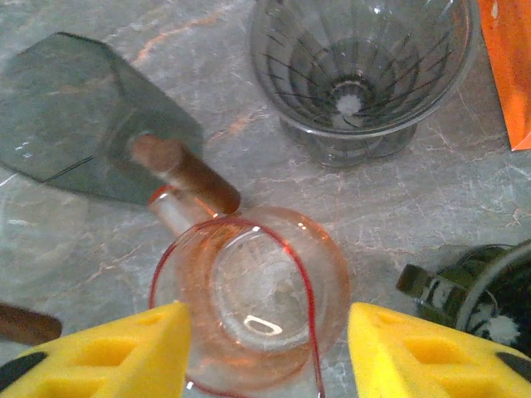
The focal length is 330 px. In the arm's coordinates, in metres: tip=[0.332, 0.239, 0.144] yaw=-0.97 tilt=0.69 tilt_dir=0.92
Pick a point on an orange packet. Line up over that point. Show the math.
Orange packet: pixel (508, 75)
Going straight down, the gripper lands at: (316, 285)
Error right in the picture ~ 0.120 m
Error up in the picture ~ 0.126 m
Picture right, in the arm's axes = (cos(yaw), sin(yaw)) = (cos(-0.97), sin(-0.97)) = (0.565, -0.825)
Picture up, in the arm's axes = (-sin(yaw), cos(yaw)) = (0.825, 0.565)
Move = error right * picture right + error up * picture up = 0.120 * (0.565, -0.825) + 0.126 * (0.825, 0.565) = (0.172, -0.028) m
New position = tip + move = (0.332, 0.239) + (0.172, -0.028) = (0.504, 0.211) m
Distance to move = sqrt(0.172**2 + (-0.028)**2) = 0.174 m
Lined up to begin with (within 0.02 m)? 0.174 >= 0.02, so no
